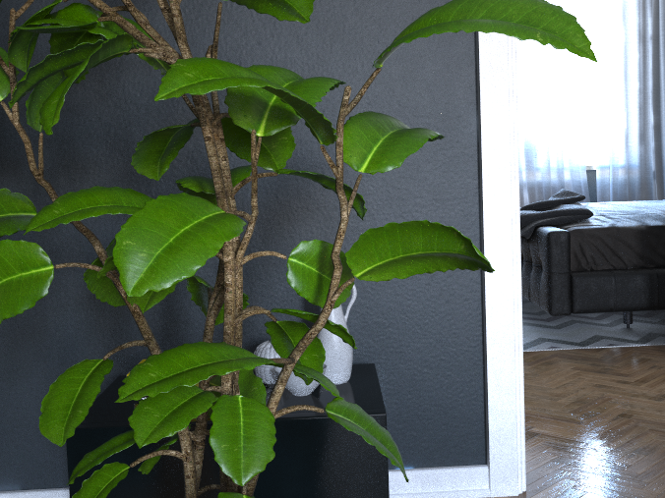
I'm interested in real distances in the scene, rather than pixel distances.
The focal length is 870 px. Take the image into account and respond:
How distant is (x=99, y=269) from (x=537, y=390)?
7.93 ft

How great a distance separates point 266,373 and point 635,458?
4.01 ft

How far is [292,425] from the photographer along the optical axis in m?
1.81

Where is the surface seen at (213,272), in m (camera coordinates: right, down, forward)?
(-0.31, 0.06, 2.31)

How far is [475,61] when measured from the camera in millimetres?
2259

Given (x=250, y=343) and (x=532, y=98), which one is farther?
(x=532, y=98)

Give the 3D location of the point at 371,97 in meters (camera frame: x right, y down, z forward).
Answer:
(0.10, -0.40, 2.27)

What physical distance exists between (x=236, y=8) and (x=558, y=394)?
193 cm

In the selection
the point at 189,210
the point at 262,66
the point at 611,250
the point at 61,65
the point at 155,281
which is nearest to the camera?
the point at 155,281

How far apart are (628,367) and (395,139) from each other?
273 centimetres

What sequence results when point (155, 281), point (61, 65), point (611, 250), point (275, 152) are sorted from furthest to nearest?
point (611, 250), point (275, 152), point (61, 65), point (155, 281)

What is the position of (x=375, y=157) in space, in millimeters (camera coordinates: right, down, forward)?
(62, -133, 1259)

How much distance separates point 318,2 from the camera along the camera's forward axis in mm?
2241

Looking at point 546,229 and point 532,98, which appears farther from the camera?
point 532,98

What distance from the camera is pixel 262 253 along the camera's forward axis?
1254 mm

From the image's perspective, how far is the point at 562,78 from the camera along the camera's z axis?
671 centimetres

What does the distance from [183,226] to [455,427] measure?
1.49 meters

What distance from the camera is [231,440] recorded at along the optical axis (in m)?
1.12

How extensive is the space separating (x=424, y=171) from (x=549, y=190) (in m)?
4.73

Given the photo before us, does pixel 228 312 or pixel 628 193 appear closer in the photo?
pixel 228 312

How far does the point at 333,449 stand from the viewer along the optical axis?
181 centimetres

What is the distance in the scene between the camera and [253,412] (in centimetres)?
115

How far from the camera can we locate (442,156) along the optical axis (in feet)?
7.48
